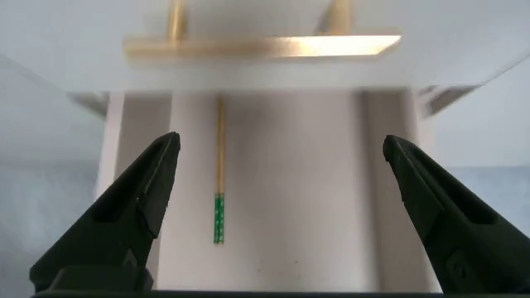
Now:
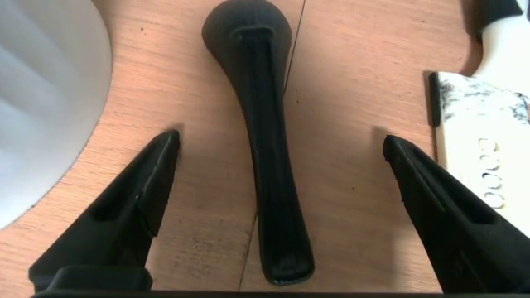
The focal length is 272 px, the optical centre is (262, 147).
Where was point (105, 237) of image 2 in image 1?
on the gripper
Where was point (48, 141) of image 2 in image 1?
out of view
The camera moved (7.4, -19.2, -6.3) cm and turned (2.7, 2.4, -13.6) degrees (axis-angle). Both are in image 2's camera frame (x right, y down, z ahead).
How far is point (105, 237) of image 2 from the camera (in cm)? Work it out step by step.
Same point in image 1: it moves with the camera, so can't triangulate
Depth by eye ≈ 7.0 cm
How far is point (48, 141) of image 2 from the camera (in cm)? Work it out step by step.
Same point in image 1: out of view, so can't triangulate
Depth by eye ≈ 11.2 cm
